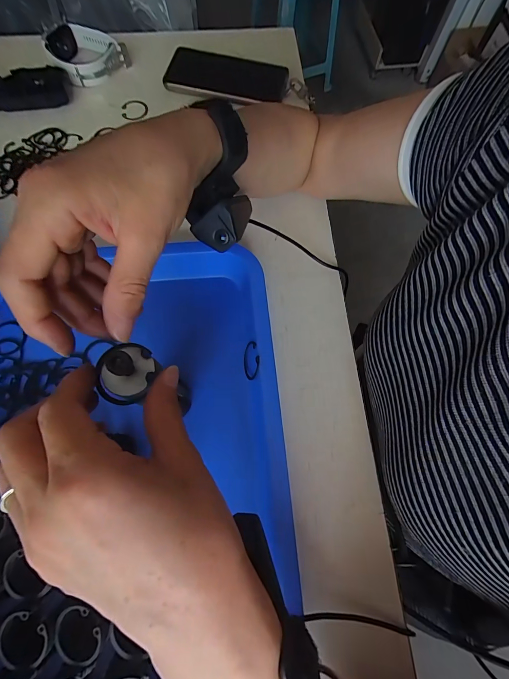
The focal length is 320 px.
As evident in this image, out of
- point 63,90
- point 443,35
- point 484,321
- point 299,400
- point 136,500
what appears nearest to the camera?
point 136,500

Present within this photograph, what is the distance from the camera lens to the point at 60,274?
0.164 metres

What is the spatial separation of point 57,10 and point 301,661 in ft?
2.516

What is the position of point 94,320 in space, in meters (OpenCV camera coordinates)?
(-0.092, -0.011, 0.182)

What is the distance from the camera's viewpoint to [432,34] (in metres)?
1.365

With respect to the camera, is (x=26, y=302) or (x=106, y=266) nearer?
(x=26, y=302)

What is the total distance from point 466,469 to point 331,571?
0.151 metres

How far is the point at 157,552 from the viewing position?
4.60 inches

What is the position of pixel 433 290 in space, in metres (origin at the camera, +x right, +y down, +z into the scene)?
(0.131, -0.036, 0.232)

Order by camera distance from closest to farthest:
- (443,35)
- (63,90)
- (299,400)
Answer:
(299,400) → (63,90) → (443,35)

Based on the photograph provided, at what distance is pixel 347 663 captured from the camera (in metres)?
0.253

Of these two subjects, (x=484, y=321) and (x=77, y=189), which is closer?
(x=77, y=189)

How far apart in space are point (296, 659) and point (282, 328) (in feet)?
0.806

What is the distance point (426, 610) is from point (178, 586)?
1.099ft

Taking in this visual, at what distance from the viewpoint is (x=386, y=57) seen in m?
1.477

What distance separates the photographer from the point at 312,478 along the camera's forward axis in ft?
0.939

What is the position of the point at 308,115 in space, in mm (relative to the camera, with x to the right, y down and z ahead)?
(51, -214, 303)

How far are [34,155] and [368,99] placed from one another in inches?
70.29

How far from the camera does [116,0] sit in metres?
0.490

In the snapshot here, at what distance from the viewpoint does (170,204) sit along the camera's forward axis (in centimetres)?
16.2

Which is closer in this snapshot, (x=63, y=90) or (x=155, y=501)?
(x=155, y=501)

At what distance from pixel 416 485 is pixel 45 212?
0.869 feet

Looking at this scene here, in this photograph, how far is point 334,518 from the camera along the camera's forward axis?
27.5cm
